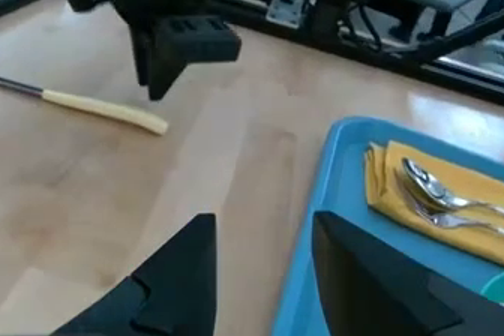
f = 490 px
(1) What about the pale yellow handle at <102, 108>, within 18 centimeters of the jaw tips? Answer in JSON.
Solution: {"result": false}
